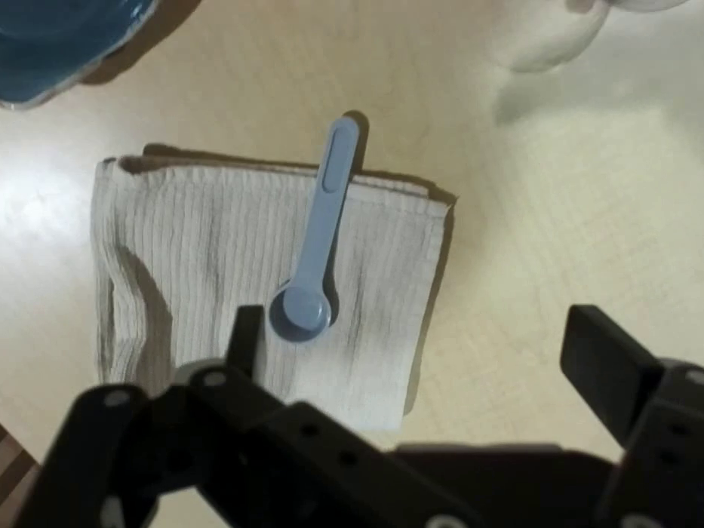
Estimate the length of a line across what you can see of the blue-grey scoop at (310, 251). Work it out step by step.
Physical span ≈ 13.8 cm
Edges: (296, 342), (329, 131)
Span in the image = √((329 − 296)² + (342 − 131)²) = 214 px
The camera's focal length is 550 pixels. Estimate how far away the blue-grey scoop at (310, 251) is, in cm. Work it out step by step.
Distance from the camera = focal length × physical span ÷ span in the image = 550 × 13.8 ÷ 214 = 35.5 cm
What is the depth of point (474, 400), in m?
0.414
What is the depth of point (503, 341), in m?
0.398
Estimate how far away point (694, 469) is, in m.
0.083
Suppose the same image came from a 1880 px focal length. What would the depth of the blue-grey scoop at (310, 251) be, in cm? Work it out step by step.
Distance from the camera = focal length × physical span ÷ span in the image = 1880 × 13.8 ÷ 214 = 121.2 cm
